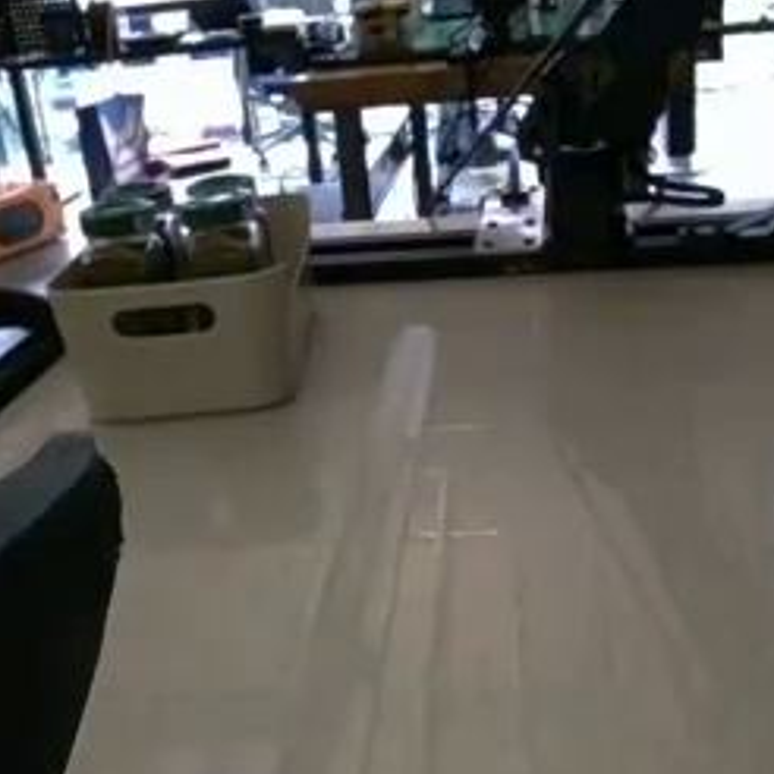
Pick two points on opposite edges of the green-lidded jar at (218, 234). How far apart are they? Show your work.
Physical size ≈ 5.2 cm
Opposite edges: (183, 238), (262, 231)
Size in the image = √((262 - 183)² + (238 - 231)²) = 79 px
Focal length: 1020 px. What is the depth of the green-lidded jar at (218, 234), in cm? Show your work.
Depth = focal length × physical size / size in the image = 1020 × 5.2 / 79 = 67.1 cm
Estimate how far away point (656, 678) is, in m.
0.363
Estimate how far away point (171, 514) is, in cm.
51.1
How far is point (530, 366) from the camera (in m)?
0.615
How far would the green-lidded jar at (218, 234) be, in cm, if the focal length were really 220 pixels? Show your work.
Depth = focal length × physical size / size in the image = 220 × 5.2 / 79 = 14.5 cm
